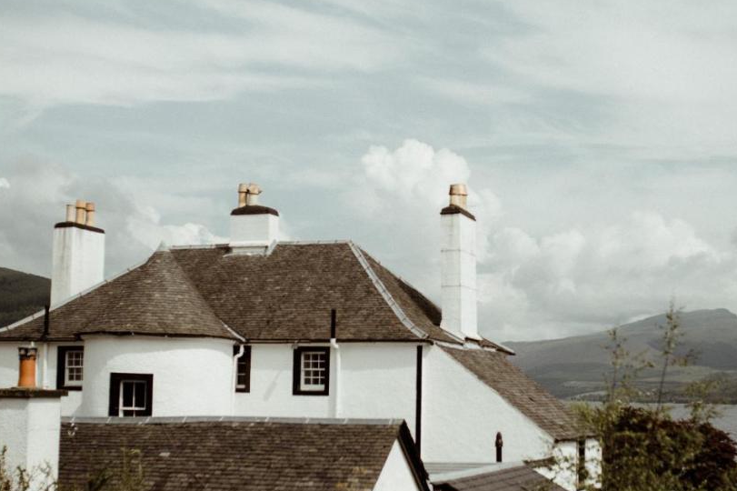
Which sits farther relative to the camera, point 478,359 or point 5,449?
point 478,359

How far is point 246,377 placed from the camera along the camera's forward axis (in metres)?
31.4

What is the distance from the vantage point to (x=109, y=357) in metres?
28.6

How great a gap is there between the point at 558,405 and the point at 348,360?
7.93 m

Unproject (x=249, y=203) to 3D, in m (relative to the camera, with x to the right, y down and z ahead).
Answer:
(-4.07, -1.45, 34.82)

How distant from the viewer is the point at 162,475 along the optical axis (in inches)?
752

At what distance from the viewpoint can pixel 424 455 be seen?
29.7 m

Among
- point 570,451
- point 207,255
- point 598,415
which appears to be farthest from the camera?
point 207,255

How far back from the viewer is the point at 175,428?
823 inches

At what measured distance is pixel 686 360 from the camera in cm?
1343

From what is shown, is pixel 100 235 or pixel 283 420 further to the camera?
pixel 100 235

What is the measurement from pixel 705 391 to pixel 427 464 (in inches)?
628

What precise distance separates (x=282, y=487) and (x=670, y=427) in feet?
23.6

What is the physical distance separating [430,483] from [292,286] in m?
13.9

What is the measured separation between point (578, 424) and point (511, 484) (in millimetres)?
8375

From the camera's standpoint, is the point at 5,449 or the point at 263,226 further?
the point at 263,226

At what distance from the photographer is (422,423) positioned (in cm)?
2965

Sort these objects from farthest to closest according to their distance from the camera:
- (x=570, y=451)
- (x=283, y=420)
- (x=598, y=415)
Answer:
(x=570, y=451) → (x=283, y=420) → (x=598, y=415)

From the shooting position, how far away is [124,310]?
29.1 metres

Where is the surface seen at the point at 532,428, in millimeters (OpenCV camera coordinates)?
(4692, 5261, 28492)

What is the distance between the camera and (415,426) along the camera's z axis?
29480 millimetres

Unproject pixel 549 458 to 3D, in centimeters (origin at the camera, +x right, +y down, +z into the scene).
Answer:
(253, 299, 1389)

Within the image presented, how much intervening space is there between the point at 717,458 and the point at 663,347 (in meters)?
32.6
